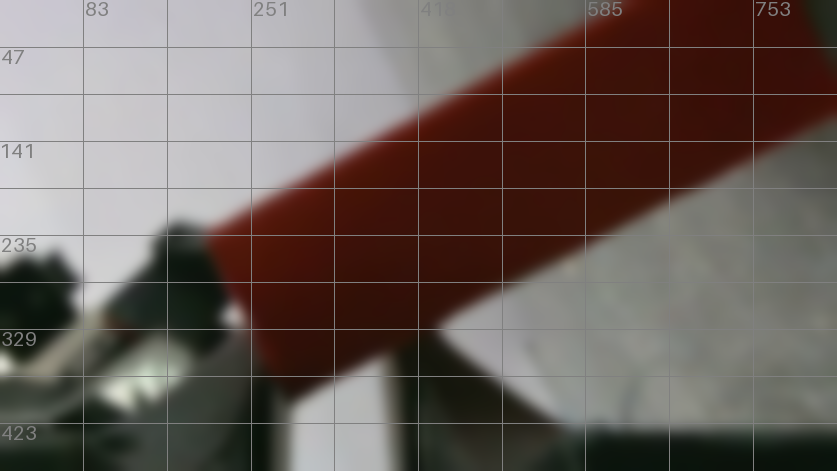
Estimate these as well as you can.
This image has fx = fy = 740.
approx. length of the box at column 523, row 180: 8 cm.
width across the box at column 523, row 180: 3 cm.
